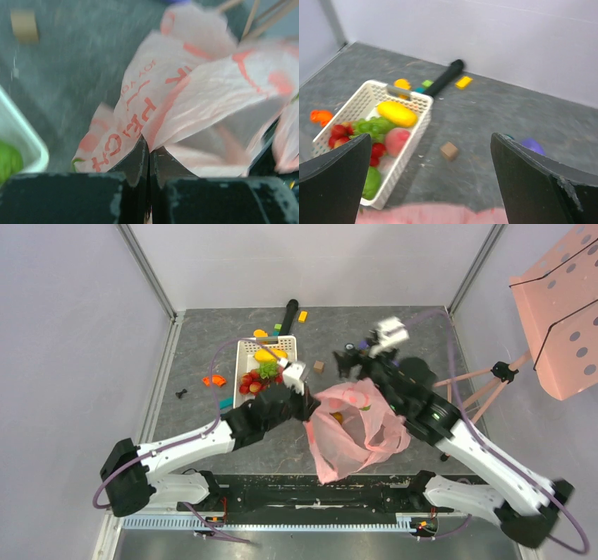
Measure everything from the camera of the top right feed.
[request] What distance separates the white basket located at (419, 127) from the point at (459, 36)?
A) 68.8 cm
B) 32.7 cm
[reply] B
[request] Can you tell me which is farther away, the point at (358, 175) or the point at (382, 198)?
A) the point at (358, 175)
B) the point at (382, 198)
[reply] B
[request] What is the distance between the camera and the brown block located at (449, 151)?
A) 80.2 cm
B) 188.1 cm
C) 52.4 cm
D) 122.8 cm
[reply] C
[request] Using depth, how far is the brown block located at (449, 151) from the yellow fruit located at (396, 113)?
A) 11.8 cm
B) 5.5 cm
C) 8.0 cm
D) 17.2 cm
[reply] D
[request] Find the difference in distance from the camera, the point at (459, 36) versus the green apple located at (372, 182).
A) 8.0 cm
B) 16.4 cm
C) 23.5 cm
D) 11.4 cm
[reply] C
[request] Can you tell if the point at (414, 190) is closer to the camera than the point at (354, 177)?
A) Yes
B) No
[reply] B
